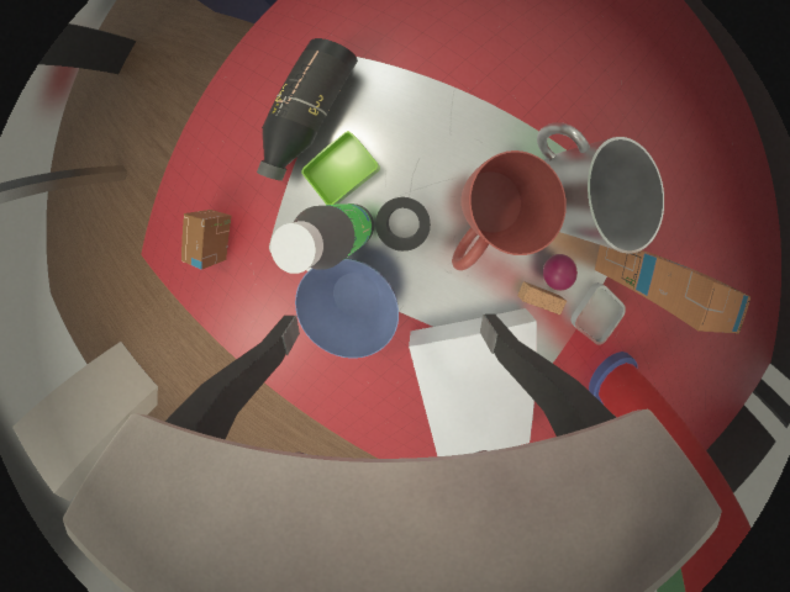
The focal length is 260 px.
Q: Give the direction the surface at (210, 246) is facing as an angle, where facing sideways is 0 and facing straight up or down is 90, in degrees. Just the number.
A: 0
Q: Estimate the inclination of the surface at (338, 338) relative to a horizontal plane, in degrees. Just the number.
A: 63
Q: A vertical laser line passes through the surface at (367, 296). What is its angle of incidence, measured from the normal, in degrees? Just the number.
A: 0
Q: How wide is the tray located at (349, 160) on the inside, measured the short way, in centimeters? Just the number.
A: 5
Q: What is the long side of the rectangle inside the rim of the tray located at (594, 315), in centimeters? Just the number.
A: 7
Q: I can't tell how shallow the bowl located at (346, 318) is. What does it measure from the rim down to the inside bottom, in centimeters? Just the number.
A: 5
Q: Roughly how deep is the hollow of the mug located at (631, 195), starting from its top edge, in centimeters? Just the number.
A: 10
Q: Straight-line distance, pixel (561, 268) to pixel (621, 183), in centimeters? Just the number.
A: 12
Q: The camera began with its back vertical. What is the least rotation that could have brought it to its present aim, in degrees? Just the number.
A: 69
